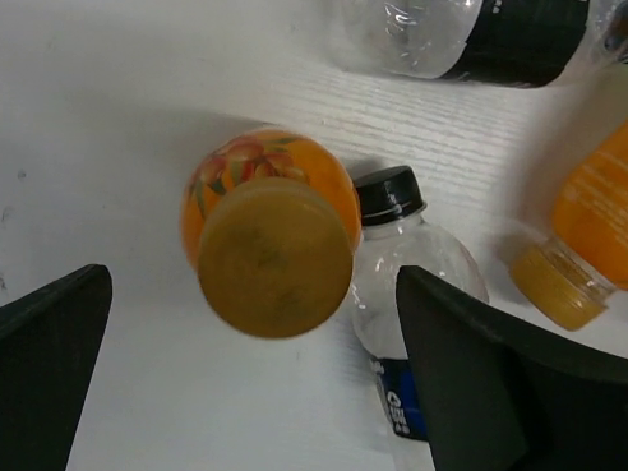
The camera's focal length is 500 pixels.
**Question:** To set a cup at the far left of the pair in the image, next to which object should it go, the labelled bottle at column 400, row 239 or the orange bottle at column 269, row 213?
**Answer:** the orange bottle

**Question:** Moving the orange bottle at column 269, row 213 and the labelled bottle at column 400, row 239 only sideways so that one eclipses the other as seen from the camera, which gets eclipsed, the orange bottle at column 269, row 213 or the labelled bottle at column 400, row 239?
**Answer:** the labelled bottle

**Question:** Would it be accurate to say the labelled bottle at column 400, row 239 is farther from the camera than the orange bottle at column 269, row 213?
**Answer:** yes

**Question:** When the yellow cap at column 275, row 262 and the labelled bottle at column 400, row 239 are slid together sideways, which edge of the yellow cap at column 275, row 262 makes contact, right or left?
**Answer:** right

